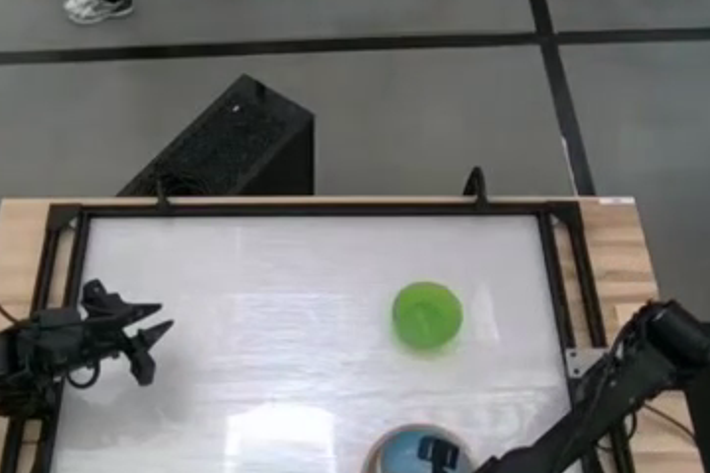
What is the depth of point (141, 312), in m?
1.002
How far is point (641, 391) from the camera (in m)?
0.616
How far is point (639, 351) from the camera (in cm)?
62.6
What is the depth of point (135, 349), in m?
0.921
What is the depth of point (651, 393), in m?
0.613
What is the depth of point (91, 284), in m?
0.974
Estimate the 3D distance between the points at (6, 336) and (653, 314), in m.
0.811
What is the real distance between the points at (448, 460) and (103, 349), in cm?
51.4
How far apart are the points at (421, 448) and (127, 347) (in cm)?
45.6
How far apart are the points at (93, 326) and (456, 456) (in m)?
0.540
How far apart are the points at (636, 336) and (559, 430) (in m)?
0.134
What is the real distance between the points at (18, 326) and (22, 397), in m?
0.113
